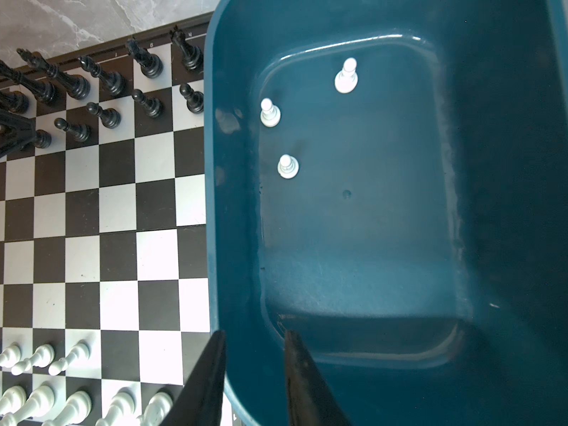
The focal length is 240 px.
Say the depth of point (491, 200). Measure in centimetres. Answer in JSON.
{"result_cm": 15.3}
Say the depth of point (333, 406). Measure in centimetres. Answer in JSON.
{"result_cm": 6.4}
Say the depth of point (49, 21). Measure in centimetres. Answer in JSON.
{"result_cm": 22.4}
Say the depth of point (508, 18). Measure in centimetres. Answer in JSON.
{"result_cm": 13.3}
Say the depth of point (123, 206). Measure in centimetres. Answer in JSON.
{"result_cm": 18.1}
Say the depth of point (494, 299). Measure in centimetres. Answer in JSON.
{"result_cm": 15.5}
